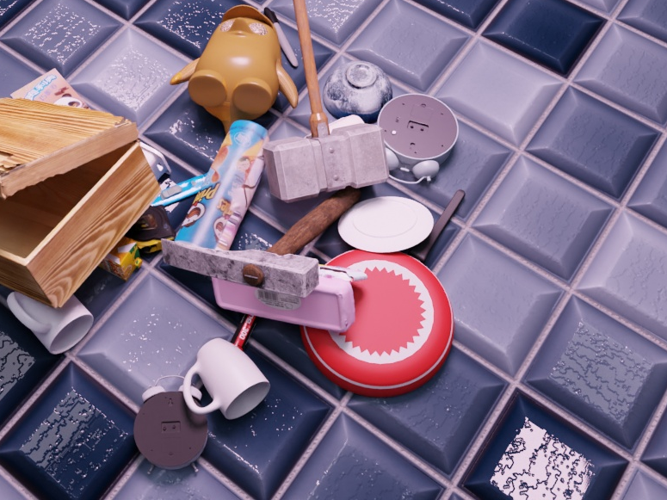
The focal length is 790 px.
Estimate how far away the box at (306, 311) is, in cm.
106.5
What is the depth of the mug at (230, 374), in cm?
102.6
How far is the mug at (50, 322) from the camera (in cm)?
106.7
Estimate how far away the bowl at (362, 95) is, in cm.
126.5
